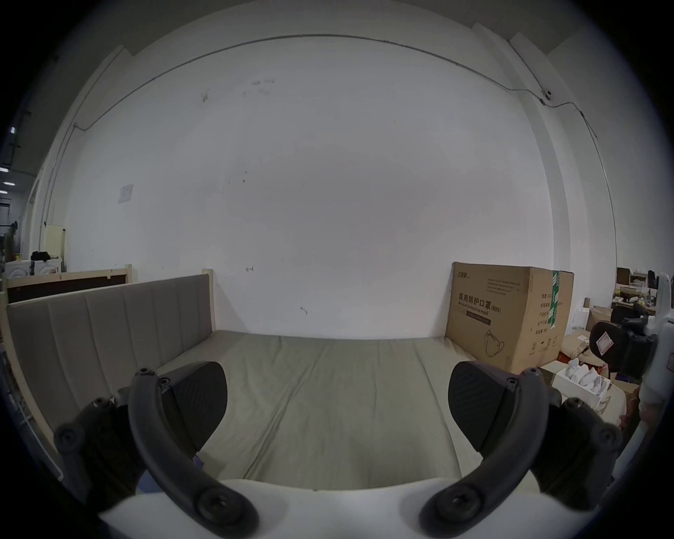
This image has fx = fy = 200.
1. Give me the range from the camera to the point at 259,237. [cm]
It's 108.5 cm away.
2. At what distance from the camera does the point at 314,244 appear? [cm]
Its depth is about 109.6 cm.
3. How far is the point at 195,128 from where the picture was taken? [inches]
Roughly 39.4 in.
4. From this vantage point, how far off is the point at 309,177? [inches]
It's 41.9 in away.
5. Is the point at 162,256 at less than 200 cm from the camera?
Yes
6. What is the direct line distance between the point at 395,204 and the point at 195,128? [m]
Around 1.579 m.
